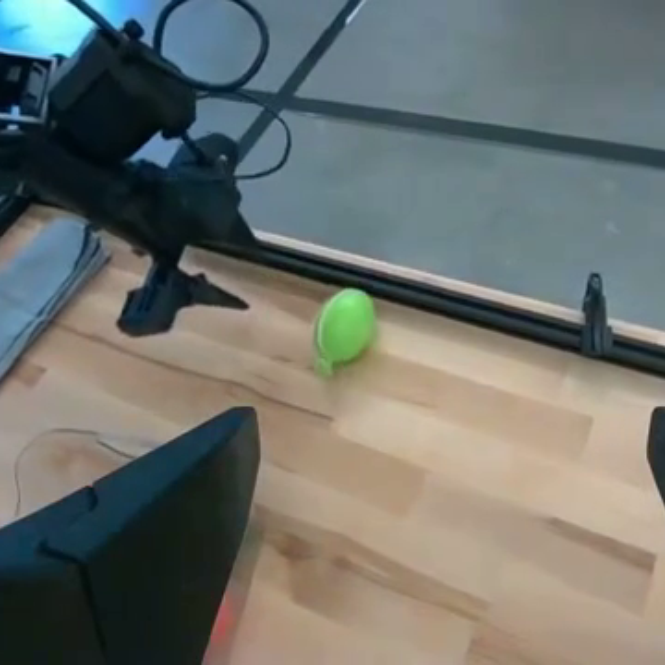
Tell me how far into the scene the green fruit sits, measured from the camera.
Answer: 532 mm.
Is the gripper currently to the right of the green fruit, so that it must move left?
Answer: Yes.
